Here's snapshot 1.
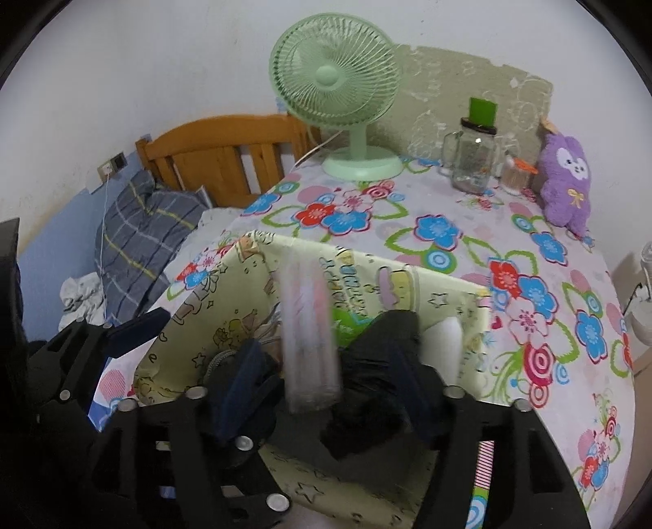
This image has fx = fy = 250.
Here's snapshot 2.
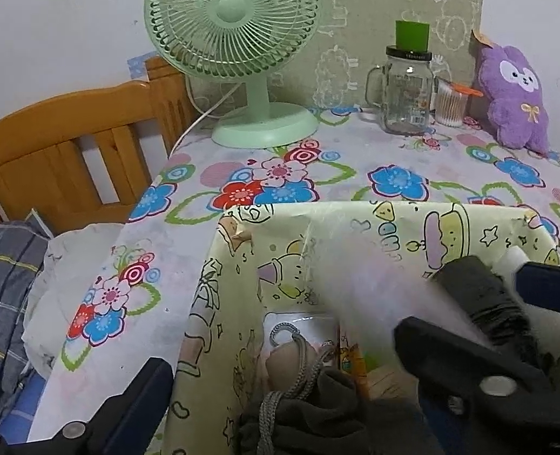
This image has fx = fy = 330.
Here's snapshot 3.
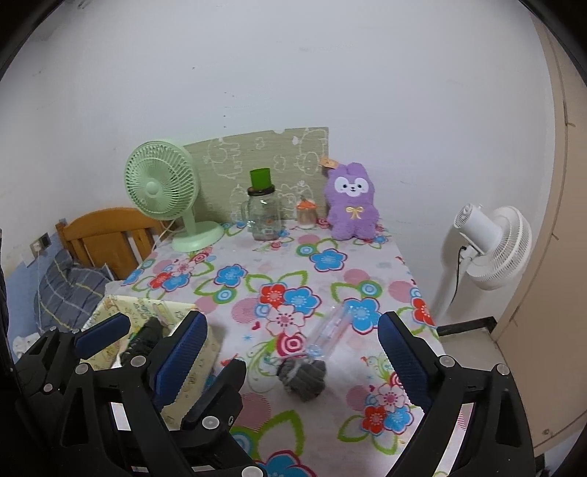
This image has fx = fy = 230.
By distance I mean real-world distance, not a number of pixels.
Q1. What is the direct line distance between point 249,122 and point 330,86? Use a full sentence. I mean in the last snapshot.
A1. Measured point to point, point 249,122 and point 330,86 are 256 mm apart.

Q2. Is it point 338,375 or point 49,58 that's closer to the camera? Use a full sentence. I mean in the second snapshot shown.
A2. Of point 338,375 and point 49,58, the camera is closer to point 338,375.

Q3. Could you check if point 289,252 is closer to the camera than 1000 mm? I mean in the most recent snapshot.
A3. Yes.

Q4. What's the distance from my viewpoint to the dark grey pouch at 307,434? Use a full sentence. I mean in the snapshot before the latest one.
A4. From where the picture was taken, the dark grey pouch at 307,434 is about 113 mm away.

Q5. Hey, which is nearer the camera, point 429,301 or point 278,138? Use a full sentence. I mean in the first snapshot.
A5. Of the two, point 429,301 and point 278,138, the one nearest the camera is point 429,301.

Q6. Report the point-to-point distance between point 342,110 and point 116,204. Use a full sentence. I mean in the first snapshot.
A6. Measured point to point, point 342,110 and point 116,204 are 1080 mm apart.

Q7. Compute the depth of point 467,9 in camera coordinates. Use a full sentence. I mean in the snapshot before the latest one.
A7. Relative to the camera, point 467,9 sits at a depth of 461 mm.

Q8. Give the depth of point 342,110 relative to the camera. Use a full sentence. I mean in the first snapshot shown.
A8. Measured from the camera, point 342,110 is 334 mm away.

